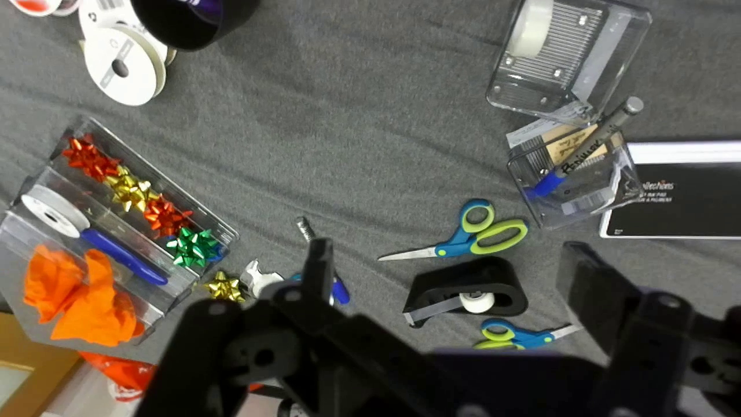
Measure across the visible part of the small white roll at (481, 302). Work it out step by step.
Actual span: about 4.2 cm
Opposite edges: (461, 302), (494, 302)
Span in pixels = 494 - 461 = 33 px
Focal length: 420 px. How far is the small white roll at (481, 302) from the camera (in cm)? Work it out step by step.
Depth = focal length * actual span / span in pixels = 420 * 4.2 / 33 = 53.5 cm
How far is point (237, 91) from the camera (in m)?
0.51
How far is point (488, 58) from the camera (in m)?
0.44
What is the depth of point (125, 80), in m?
0.48
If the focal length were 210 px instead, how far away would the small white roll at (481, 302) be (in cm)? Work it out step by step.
Depth = focal length * actual span / span in pixels = 210 * 4.2 / 33 = 26.7 cm
